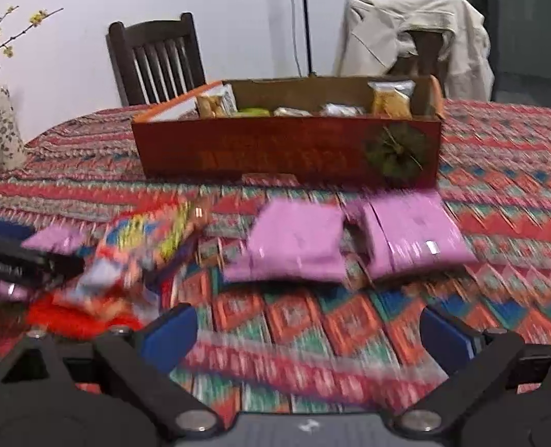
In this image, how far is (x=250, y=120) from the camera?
1.126 feet

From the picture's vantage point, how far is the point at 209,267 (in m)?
0.263

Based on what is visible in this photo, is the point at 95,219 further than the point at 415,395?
Yes

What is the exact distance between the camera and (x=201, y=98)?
501 millimetres

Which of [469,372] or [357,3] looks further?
[357,3]

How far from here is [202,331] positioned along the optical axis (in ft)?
0.692

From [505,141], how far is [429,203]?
24.8 centimetres

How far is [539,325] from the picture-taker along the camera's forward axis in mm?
171

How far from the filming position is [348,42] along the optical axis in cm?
118.5

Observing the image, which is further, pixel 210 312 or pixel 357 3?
pixel 357 3

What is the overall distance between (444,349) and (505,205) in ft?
0.780

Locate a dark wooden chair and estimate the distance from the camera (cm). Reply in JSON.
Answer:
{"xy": [155, 58], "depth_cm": 104.6}

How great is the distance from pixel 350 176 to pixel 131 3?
38.87 inches

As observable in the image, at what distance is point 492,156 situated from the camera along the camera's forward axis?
37.5cm

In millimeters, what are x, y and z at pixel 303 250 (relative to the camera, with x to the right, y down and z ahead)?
(17, 17, 237)

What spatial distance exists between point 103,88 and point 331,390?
1003mm

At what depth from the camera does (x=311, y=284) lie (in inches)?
9.29

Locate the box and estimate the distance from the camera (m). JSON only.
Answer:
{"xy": [289, 156], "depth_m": 0.350}

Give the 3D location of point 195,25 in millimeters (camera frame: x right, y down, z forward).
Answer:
(-308, -725, 1261)

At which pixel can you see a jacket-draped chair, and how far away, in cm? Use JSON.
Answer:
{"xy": [412, 38], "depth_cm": 111.4}
